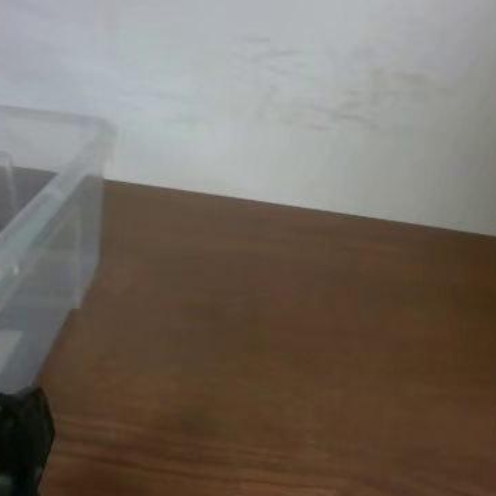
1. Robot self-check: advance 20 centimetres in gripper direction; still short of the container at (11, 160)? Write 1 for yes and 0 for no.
1
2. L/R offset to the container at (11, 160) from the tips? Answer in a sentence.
Lining my fingers up with the container at (11, 160) takes a sideways move of 22.2 centimetres to the left.
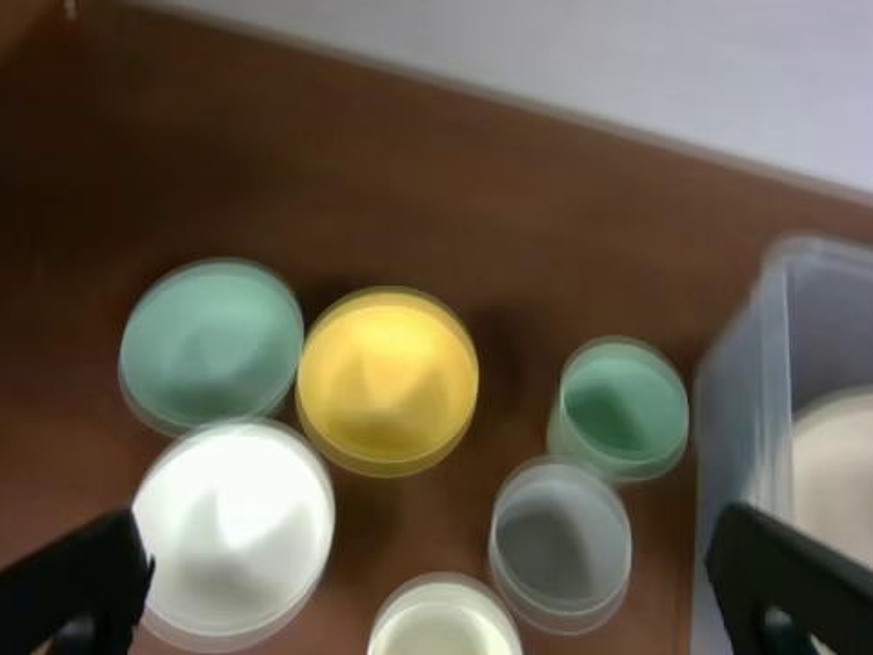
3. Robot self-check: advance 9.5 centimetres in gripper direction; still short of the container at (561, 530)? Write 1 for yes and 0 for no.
1
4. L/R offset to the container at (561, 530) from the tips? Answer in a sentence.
Lining my fingers up with the container at (561, 530) takes a sideways move of 8.1 centimetres to the right.
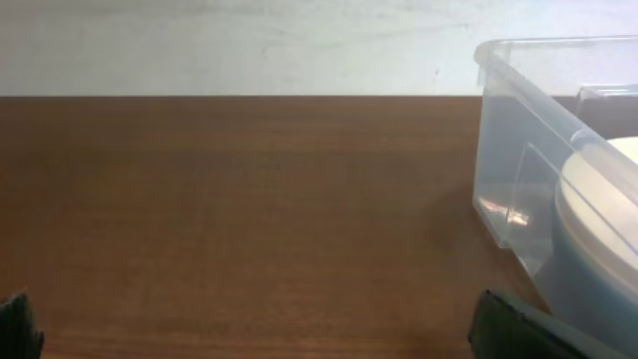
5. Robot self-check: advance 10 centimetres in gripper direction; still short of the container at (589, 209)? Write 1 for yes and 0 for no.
1
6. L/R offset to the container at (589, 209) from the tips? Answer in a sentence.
Lining my fingers up with the container at (589, 209) takes a sideways move of 18.9 centimetres to the right.
